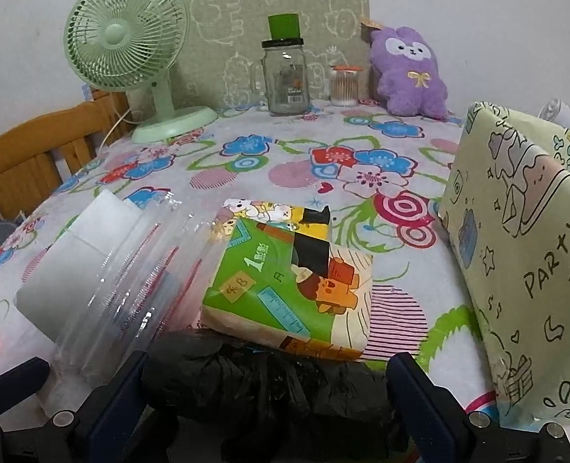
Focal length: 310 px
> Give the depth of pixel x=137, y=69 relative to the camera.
15.6 inches
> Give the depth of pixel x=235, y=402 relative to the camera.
3.5 inches
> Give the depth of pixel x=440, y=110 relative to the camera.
18.6 inches
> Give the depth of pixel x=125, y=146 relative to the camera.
19.9 inches
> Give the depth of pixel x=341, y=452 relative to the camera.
3.5 inches
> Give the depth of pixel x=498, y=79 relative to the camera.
21.2 inches
